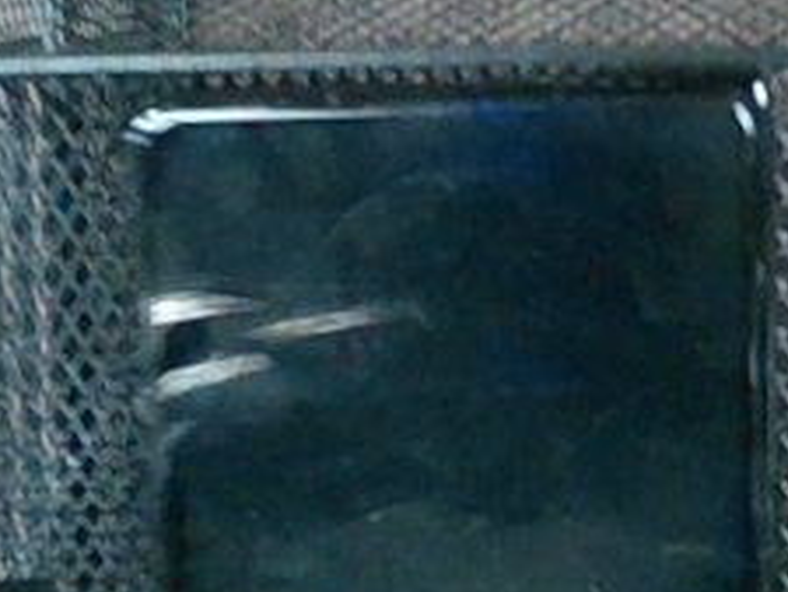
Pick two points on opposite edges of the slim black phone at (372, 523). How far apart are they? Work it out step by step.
Actual size ≈ 7.0 cm
Edges: (162, 523), (758, 523)
Size in the image = 758 − 162 = 596 px
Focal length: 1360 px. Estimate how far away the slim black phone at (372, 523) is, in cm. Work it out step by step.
Depth = focal length × actual size / size in the image = 1360 × 7.0 / 596 = 16.0 cm
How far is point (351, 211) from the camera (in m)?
0.153
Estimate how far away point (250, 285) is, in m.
0.155
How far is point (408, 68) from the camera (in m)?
0.138
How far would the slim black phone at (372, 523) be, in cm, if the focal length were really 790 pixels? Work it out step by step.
Depth = focal length × actual size / size in the image = 790 × 7.0 / 596 = 9.3 cm
